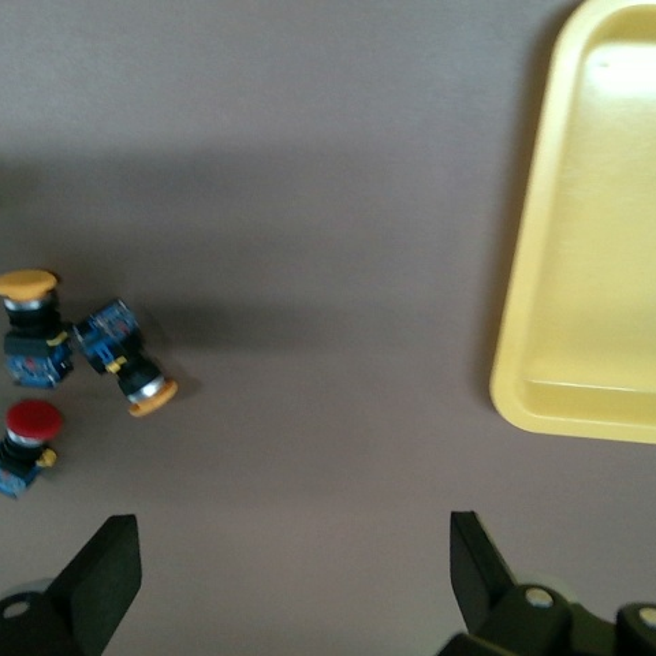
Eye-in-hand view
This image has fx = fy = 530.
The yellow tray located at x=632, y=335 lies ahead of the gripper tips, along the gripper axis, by 19.4 centimeters.
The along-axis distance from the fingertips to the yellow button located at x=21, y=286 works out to 19.4 centimeters.
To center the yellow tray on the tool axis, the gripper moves 21.7 centimeters right and 3.4 centimeters up.
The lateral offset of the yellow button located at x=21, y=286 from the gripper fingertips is 19.1 centimeters left.
